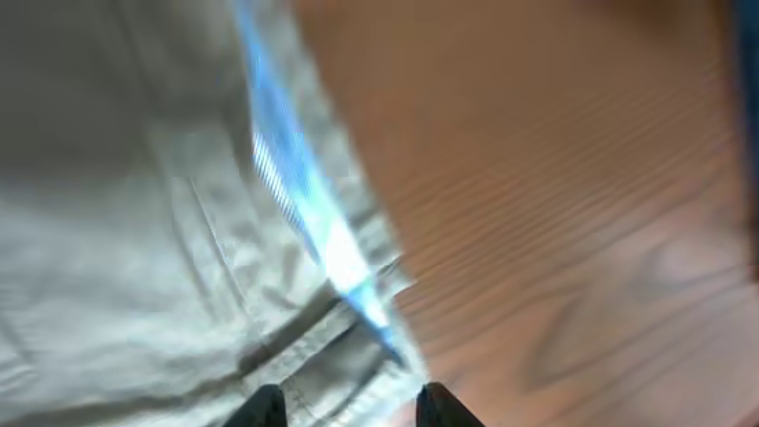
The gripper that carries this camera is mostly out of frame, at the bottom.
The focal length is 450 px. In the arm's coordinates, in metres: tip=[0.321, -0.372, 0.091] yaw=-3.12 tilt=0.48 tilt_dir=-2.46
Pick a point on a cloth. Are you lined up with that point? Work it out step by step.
Cloth: pixel (119, 295)
Where the gripper would land: (255, 290)
Gap right in the image ~ -0.052 m
Gap up in the image ~ 0.002 m
Image right, in the arm's axes = (cos(yaw), sin(yaw)) = (cos(-3.12), sin(-3.12)) = (-1.000, -0.022)
Image up, in the arm's axes = (-sin(yaw), cos(yaw)) = (0.022, -1.000)
Move = gap right * image right + gap up * image up = -0.052 * (-1.000, -0.022) + 0.002 * (0.022, -1.000) = (0.052, -0.001) m
New position = tip + move = (0.321, -0.372) + (0.052, -0.001) = (0.373, -0.373) m
Length of the move = sqrt(0.052**2 + (-0.001)**2) = 0.052 m
Lined up (within 0.02 m)? 0.052 >= 0.02, so no
